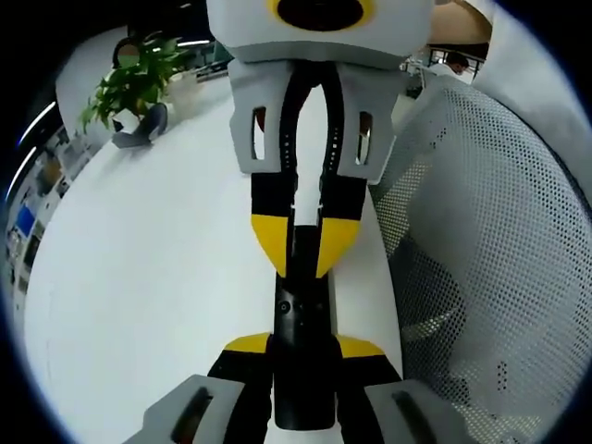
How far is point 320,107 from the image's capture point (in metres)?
0.359

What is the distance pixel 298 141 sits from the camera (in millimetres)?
262

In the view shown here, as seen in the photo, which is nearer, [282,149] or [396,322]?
[282,149]

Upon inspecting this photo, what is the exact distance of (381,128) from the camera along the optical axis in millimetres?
75

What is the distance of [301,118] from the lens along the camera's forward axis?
317 millimetres

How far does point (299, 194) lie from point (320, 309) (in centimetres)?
12.2

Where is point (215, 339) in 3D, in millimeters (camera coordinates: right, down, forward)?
(-66, 74, 119)

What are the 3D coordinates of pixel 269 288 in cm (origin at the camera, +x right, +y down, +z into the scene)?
(-2.7, 3.8, 14.3)

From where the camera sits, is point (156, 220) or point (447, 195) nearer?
point (447, 195)

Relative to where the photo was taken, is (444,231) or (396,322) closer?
(396,322)

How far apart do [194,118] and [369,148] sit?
1.667 ft

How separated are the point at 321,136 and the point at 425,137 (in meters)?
0.163

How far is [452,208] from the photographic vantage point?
0.137 m

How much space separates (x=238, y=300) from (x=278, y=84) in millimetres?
141

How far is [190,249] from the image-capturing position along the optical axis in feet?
0.530

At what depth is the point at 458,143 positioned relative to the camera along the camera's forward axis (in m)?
0.119

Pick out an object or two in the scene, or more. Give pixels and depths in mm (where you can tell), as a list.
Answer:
- potted plant (129, 88)
- white table (157, 278): 143 mm
- slim black remote (302, 319): 111 mm

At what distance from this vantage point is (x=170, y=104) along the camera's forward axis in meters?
0.333
